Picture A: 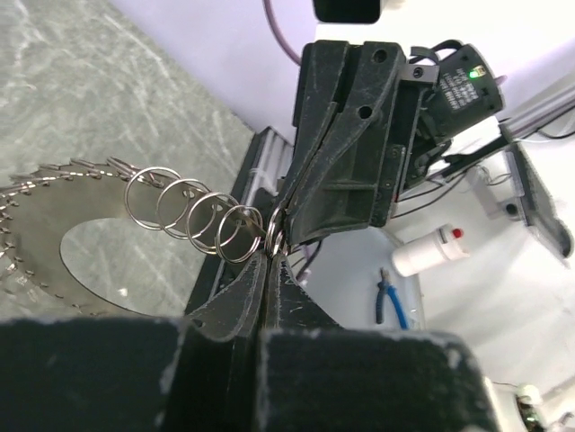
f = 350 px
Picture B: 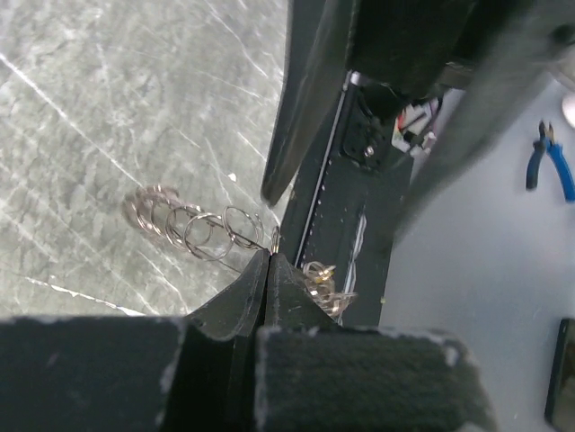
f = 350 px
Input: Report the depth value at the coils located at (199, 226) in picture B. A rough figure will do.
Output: The depth is 382 mm.
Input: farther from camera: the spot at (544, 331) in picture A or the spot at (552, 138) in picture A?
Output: Farther: the spot at (544, 331) in picture A
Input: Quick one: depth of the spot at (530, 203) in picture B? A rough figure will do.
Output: Somewhere near 581 mm.
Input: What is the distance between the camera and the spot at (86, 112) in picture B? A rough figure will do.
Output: Maybe 367 mm.
